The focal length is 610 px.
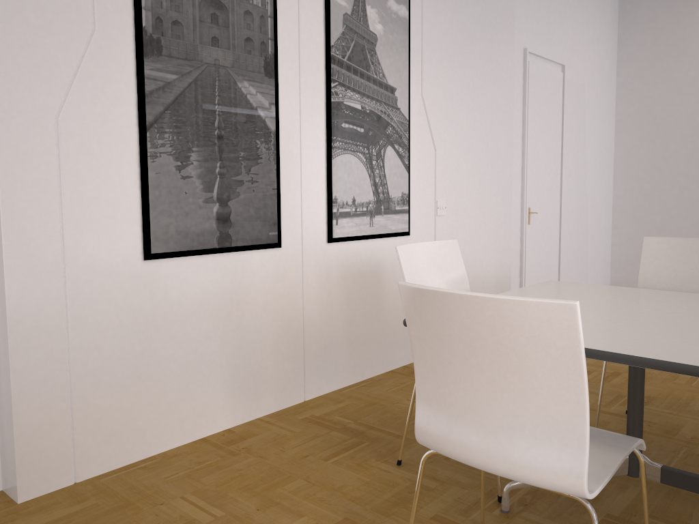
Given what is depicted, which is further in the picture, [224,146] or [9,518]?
[224,146]

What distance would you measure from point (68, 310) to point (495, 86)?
365 cm

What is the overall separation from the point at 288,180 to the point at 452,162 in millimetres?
1619

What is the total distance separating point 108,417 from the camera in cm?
253

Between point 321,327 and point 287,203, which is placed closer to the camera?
point 287,203

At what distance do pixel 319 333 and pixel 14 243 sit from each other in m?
1.70

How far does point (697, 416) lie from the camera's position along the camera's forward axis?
123 inches

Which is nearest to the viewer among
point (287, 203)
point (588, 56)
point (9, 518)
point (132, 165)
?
point (9, 518)

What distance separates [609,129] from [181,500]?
6.60 meters

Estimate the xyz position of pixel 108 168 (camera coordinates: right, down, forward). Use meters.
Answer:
(-0.99, -0.33, 2.47)

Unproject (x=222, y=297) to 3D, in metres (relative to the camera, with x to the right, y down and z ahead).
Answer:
(-0.62, 0.23, 2.93)

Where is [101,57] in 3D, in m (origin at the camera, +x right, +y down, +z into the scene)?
(-0.99, -0.77, 2.43)

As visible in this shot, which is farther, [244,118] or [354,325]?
[354,325]

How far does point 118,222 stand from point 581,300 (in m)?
1.92

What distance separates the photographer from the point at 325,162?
11.2 feet

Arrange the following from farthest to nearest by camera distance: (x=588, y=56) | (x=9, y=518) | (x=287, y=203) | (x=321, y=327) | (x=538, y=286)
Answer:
(x=588, y=56)
(x=321, y=327)
(x=287, y=203)
(x=538, y=286)
(x=9, y=518)

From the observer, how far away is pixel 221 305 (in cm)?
293

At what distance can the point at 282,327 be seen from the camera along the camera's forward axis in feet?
10.6

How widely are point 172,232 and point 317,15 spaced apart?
1.48 m

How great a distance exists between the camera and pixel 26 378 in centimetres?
228

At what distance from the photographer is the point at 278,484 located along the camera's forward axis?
2.42 meters

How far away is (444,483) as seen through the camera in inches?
95.2

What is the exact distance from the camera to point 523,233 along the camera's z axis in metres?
5.60
